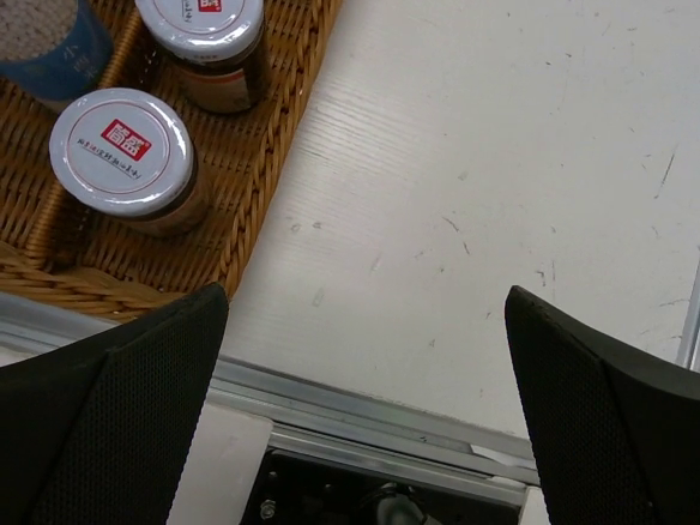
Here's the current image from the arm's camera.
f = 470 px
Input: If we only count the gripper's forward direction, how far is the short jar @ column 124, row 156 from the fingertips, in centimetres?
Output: around 8.8 centimetres
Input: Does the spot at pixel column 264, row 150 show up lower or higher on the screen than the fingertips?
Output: higher
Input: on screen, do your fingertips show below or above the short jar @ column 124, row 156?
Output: below
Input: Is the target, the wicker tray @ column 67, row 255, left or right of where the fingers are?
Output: left
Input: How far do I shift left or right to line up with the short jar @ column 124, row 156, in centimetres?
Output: left: 11.7 centimetres
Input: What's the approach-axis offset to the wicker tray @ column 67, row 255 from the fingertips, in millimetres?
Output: around 90 millimetres
